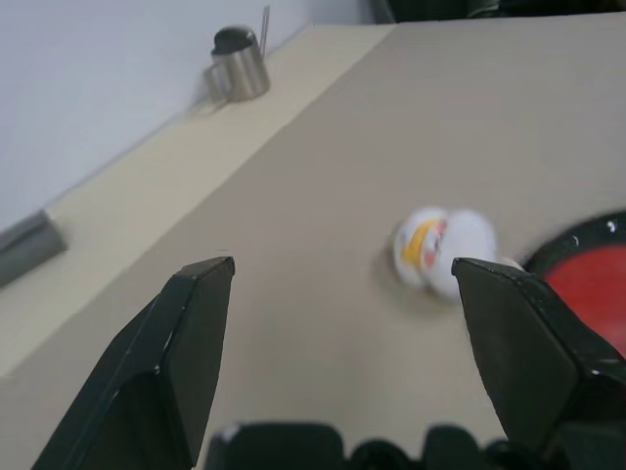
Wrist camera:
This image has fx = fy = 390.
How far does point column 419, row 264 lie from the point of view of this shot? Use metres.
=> About 0.252 metres
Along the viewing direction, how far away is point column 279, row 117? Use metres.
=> About 0.550 metres
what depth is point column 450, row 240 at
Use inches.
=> About 9.5 inches
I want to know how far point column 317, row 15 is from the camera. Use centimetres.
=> About 91.6 centimetres
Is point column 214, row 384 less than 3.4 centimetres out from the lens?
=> No
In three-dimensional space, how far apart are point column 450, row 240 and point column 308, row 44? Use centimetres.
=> About 66.8 centimetres
